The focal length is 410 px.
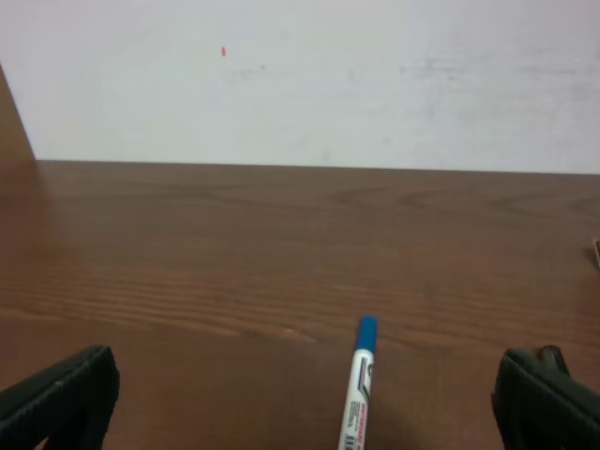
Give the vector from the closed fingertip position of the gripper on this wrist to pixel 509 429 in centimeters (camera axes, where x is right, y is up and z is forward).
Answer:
(4.7, -1.1, -0.7)

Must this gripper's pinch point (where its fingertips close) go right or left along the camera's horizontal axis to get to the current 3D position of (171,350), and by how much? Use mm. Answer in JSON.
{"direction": "left", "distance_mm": 103}

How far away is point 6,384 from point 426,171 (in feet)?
1.807

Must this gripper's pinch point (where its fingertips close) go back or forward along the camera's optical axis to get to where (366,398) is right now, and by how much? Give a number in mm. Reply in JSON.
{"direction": "forward", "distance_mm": 169}

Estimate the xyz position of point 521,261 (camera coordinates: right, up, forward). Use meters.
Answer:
(0.226, -0.038, 0.410)

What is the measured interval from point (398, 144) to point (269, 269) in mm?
308

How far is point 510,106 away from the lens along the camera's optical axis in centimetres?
55.3

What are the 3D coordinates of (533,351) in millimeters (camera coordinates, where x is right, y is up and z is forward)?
(180, -98, 310)

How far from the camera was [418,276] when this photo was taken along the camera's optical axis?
0.395 metres

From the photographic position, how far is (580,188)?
0.543 metres

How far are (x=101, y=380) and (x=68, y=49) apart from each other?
2.225ft

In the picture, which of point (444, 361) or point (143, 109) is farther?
point (143, 109)

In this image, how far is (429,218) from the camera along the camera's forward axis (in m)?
0.492

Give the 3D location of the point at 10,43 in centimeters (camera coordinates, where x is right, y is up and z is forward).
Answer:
(-44.8, 28.1, 62.3)

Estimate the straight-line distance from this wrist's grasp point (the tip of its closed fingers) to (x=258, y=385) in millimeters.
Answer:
217

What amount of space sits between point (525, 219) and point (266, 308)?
0.329 m

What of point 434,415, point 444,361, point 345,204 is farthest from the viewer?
point 345,204

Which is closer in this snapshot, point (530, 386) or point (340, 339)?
point (530, 386)

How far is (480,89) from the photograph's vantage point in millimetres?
548

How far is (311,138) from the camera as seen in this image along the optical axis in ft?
2.047

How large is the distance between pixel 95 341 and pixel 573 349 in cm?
38.3

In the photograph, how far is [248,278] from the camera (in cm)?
40.7

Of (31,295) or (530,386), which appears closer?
(530,386)

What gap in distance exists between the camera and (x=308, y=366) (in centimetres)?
30.7

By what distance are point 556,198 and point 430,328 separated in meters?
0.315

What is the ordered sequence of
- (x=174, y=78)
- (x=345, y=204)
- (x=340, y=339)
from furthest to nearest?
(x=174, y=78), (x=345, y=204), (x=340, y=339)

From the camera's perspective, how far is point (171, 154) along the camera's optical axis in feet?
2.230
